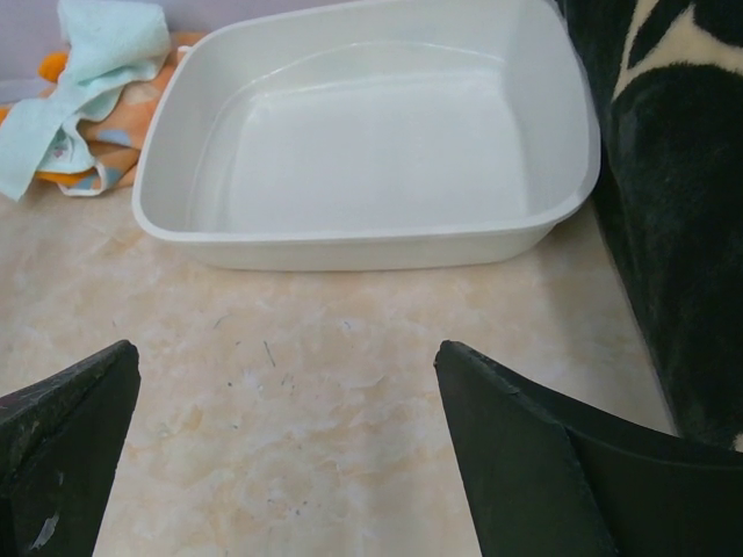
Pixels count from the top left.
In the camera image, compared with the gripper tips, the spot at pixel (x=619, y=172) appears higher.
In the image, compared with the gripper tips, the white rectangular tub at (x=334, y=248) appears higher.
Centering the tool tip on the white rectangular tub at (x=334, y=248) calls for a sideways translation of 1.0 inches right.
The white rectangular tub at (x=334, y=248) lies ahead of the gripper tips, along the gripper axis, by 6.9 inches.
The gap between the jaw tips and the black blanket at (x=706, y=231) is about 7.5 inches.
